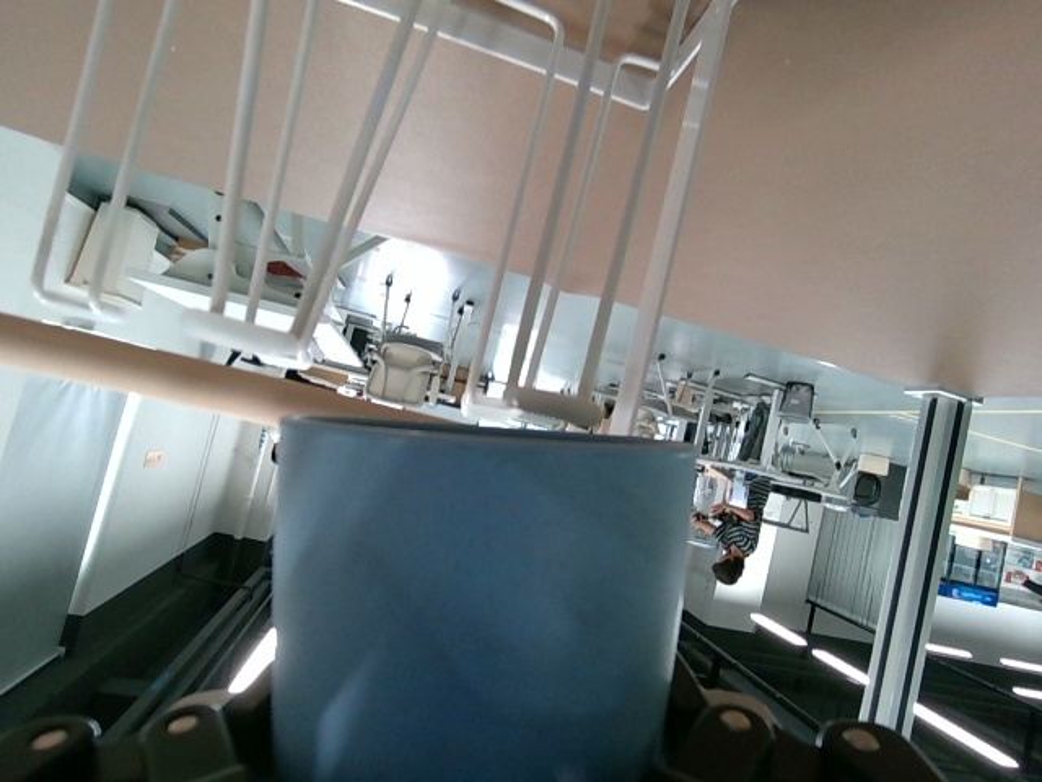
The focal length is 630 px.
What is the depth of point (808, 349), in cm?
67.0
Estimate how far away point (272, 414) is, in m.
0.17
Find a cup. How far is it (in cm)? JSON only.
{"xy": [479, 603], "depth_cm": 9.2}
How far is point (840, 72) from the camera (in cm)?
23.4
